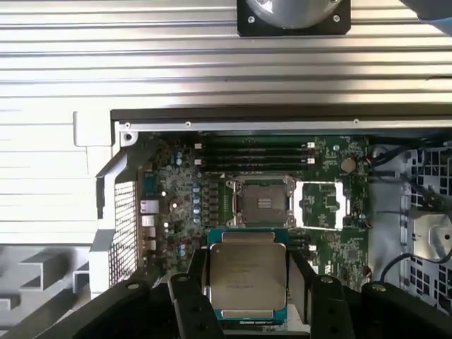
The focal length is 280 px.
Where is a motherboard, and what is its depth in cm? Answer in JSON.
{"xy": [301, 183], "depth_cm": 36.7}
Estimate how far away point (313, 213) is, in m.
0.38
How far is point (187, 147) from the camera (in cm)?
37.9
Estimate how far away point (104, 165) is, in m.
0.23
